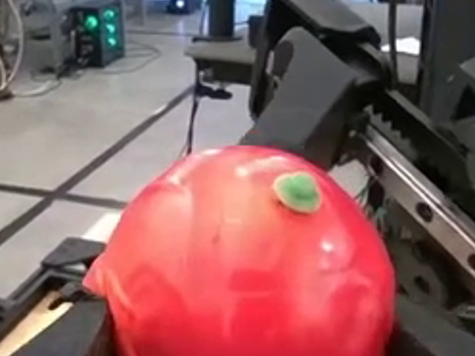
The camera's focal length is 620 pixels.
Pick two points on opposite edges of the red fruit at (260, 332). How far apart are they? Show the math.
True size ≈ 4.0 cm
Edge pixels: (117, 351), (392, 315)
Apparent size = √((392 - 117)² + (351 - 315)²) = 277 px
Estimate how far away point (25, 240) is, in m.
2.517
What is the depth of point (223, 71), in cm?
107.1
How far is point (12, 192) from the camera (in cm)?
292.0
